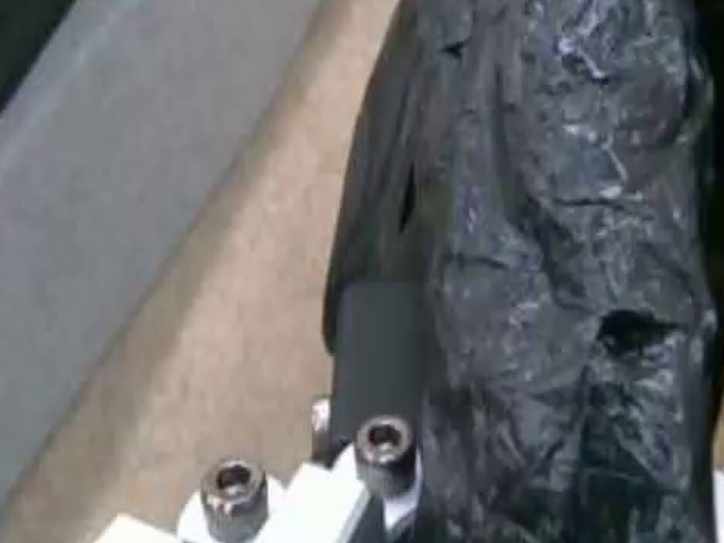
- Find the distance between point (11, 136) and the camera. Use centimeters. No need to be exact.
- 45cm
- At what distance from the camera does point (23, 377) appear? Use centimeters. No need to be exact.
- 51cm
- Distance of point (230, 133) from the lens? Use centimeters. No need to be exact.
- 62cm
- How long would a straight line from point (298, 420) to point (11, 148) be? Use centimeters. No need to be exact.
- 23cm
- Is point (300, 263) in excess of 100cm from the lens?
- Nope
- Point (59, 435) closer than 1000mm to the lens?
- Yep
